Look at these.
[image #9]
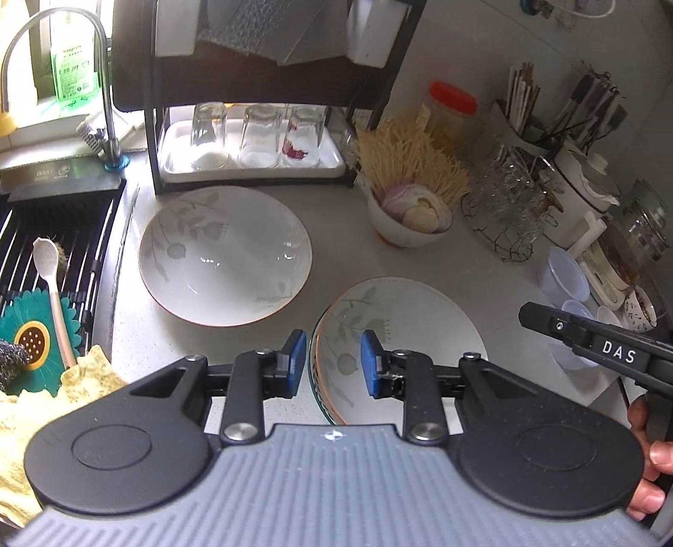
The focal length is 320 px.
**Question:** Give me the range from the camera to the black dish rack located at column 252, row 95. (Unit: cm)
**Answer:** 37.4 centimeters

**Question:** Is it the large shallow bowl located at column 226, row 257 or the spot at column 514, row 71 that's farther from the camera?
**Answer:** the spot at column 514, row 71

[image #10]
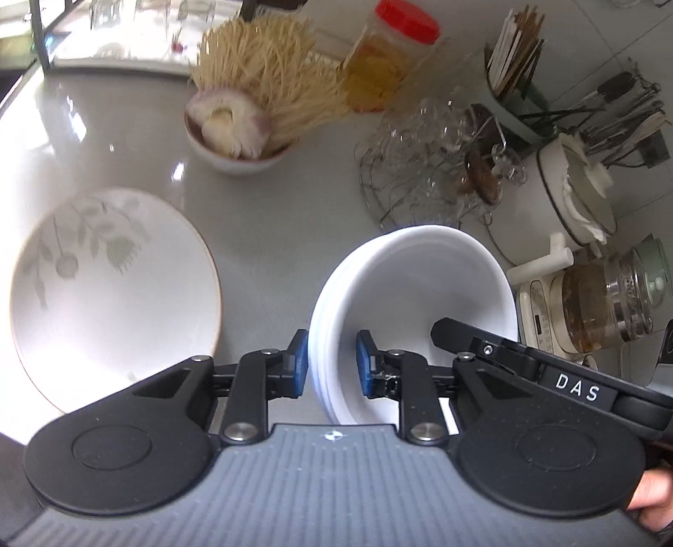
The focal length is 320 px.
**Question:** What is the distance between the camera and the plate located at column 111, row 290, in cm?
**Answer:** 22.3 centimeters

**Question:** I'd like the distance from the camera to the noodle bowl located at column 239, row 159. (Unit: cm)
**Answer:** 25.2 centimeters

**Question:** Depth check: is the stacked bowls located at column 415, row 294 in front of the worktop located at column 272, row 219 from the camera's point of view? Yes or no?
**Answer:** yes

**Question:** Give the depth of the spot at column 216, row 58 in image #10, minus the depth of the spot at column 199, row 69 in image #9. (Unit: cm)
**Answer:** -8.0 centimeters

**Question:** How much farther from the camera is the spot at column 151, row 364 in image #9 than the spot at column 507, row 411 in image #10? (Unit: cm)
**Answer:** 20.0 centimeters

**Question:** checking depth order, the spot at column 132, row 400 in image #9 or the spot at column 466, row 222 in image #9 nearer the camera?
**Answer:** the spot at column 132, row 400 in image #9

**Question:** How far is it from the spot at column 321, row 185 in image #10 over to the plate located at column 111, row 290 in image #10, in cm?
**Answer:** 25.1 centimeters

